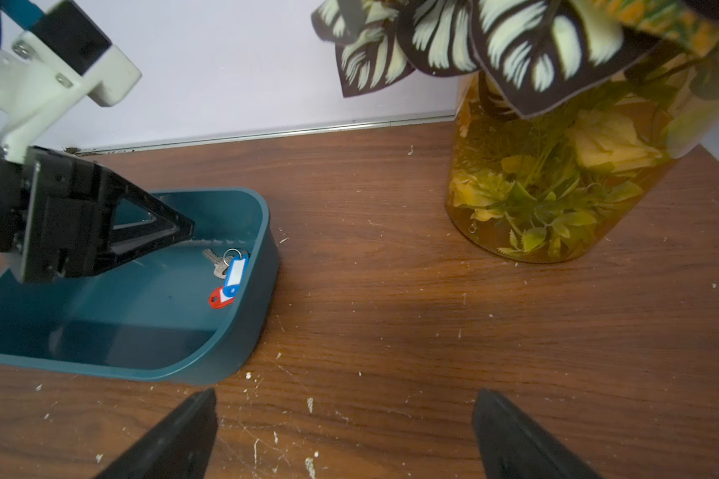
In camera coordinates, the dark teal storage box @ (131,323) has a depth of 28.6 centimeters.
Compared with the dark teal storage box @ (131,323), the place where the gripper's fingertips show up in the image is lower.
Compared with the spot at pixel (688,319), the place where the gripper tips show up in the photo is lower.
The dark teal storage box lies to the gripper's left.
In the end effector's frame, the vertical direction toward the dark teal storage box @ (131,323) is down.
